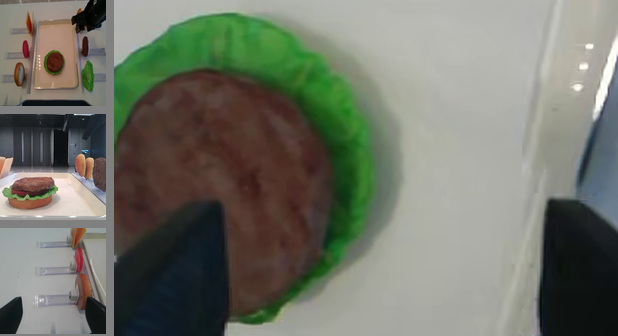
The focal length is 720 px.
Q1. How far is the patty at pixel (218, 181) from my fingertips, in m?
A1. Looks like 0.150m.

